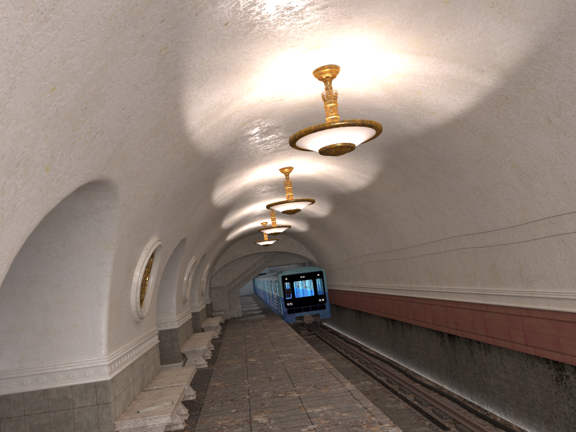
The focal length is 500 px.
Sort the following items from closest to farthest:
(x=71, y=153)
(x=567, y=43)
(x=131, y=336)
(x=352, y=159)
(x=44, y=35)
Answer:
(x=44, y=35), (x=71, y=153), (x=567, y=43), (x=131, y=336), (x=352, y=159)

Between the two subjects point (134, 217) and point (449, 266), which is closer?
point (134, 217)

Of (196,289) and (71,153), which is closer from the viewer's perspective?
(71,153)

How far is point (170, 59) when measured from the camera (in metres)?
3.64

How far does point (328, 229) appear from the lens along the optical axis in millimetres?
17172

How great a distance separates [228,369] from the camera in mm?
10734

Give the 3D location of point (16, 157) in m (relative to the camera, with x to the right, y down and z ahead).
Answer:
(-1.47, -0.32, 2.71)

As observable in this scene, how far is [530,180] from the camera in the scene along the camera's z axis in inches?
241

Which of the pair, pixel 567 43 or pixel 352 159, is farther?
pixel 352 159

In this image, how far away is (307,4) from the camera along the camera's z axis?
3966 mm

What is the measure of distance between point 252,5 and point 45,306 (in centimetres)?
390

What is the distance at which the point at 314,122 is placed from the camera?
728 cm

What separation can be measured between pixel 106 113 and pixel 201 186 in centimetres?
458

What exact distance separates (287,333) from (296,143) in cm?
1154

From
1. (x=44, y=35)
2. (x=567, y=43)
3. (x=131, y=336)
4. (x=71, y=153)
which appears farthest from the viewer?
(x=131, y=336)

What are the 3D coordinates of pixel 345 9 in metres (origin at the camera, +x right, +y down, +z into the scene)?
(0.48, -1.74, 4.20)

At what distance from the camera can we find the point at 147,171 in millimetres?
5133

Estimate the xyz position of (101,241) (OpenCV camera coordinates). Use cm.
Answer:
(-196, 27, 524)

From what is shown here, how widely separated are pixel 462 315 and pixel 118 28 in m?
8.33

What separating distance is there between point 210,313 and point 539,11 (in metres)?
20.9

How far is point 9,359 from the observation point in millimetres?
5378

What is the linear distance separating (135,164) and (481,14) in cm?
332

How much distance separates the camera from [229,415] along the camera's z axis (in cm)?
707
